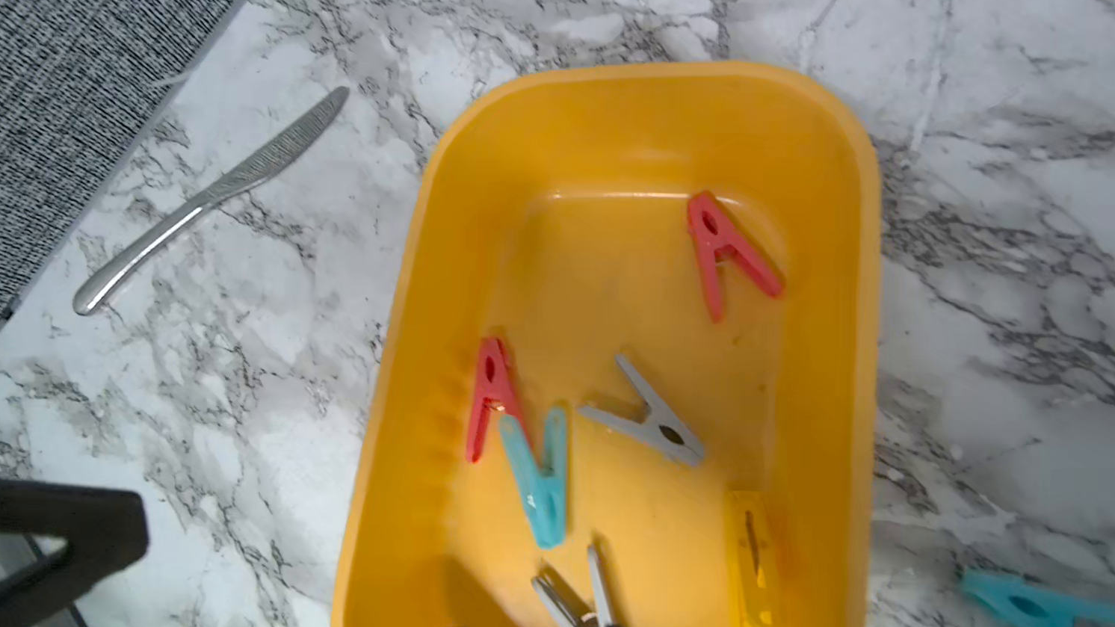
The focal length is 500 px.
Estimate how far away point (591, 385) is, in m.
0.237
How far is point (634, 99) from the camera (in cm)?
20.1
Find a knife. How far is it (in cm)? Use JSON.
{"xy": [291, 142], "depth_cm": 32.1}
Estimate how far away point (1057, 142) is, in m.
0.210
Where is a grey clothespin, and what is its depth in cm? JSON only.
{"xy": [660, 429], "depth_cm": 21.7}
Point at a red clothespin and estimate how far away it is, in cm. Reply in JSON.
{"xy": [720, 242], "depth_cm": 22.3}
